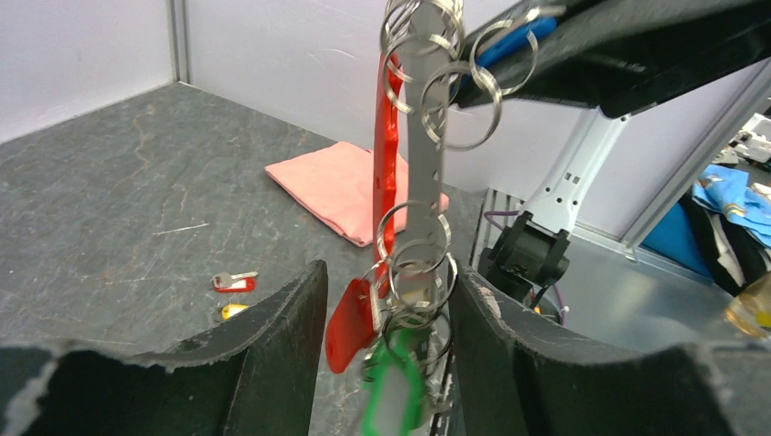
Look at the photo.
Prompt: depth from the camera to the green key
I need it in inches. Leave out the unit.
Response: 4.9

